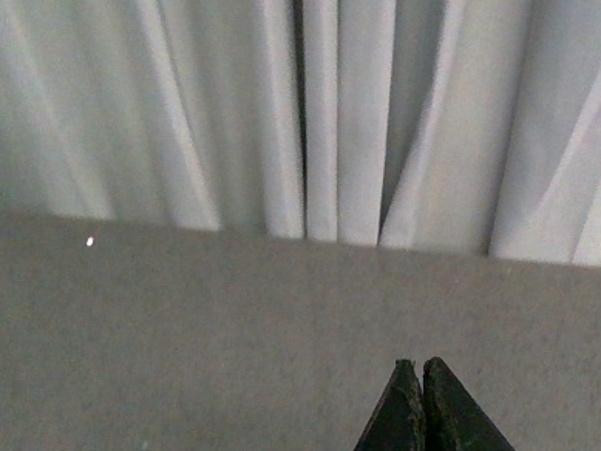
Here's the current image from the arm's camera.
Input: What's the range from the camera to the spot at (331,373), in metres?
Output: Its depth is about 0.449 m.
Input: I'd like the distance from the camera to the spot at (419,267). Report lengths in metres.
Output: About 0.550 m from the camera.
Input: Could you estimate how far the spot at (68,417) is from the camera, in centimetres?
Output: Approximately 43.4 cm.
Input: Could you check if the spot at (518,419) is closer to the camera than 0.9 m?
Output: Yes.
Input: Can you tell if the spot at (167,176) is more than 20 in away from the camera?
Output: Yes.
